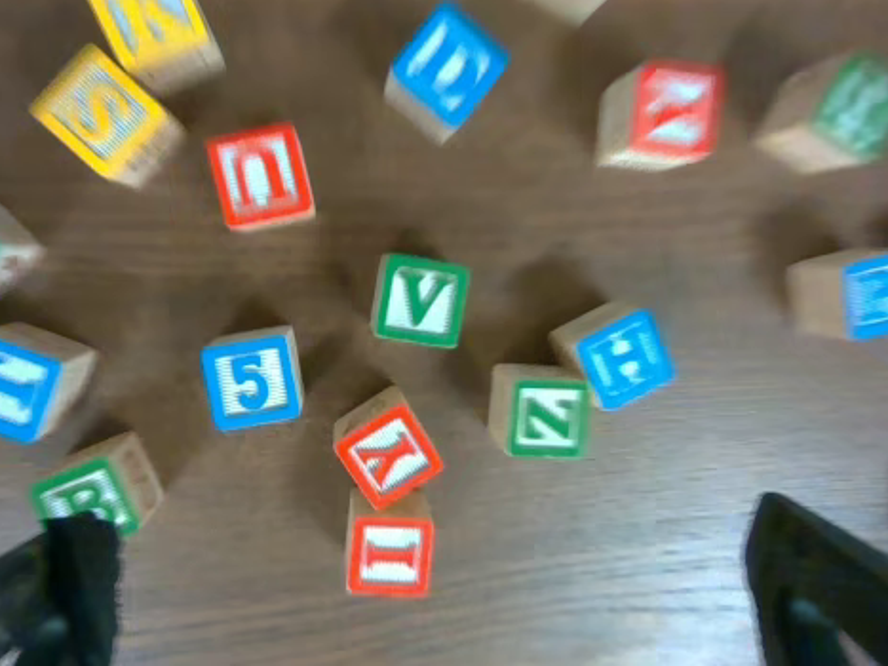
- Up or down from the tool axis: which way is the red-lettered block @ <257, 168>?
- up
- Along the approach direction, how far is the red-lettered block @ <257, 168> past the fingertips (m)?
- 0.143 meters
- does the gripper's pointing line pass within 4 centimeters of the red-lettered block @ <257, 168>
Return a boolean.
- false
